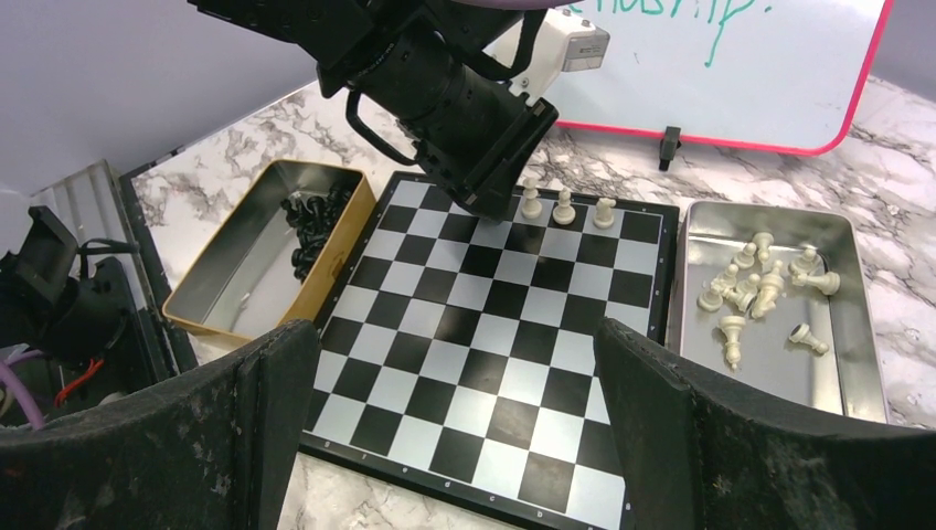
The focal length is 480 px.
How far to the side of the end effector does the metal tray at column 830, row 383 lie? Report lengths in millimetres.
258 mm right
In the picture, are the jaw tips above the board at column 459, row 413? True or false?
True
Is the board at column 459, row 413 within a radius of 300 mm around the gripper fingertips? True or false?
True
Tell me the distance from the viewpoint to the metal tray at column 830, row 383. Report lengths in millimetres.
332 mm
